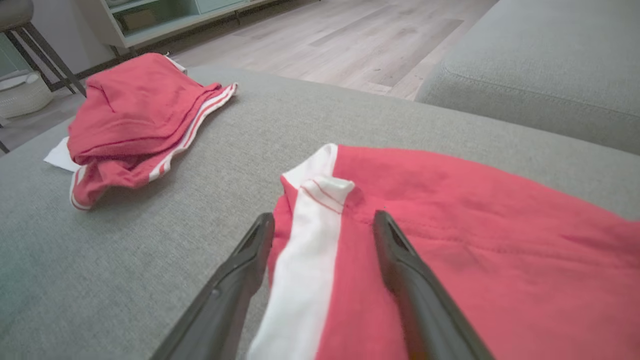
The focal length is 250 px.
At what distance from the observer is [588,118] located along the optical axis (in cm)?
31.9

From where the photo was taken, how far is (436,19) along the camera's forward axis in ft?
5.635

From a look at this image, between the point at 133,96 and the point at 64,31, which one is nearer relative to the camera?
the point at 133,96

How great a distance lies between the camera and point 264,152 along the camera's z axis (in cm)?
21.1

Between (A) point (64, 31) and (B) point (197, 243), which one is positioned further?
(A) point (64, 31)

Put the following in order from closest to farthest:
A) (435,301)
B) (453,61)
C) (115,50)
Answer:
(435,301) < (453,61) < (115,50)

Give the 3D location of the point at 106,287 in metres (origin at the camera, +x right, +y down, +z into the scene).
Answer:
(-0.129, 0.052, 0.144)

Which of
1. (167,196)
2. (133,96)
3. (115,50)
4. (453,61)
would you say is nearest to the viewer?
(167,196)

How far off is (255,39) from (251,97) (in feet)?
5.800

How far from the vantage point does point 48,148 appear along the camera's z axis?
0.905ft

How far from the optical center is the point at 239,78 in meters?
0.358

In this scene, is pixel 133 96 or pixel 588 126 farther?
pixel 588 126

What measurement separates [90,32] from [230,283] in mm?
2277

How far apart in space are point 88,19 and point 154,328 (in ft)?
7.237

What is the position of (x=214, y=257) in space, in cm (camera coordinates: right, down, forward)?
(-6.3, 3.4, 14.7)

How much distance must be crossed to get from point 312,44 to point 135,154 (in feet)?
5.473

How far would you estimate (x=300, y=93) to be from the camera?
301mm

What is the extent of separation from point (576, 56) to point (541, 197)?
1.369 ft

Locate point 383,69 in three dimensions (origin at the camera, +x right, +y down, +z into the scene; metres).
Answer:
(0.310, -0.649, 1.212)

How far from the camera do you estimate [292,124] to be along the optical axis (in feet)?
0.789

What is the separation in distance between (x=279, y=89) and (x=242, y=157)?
0.491 feet

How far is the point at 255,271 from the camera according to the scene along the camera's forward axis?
83 millimetres

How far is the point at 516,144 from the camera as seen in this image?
0.659 ft
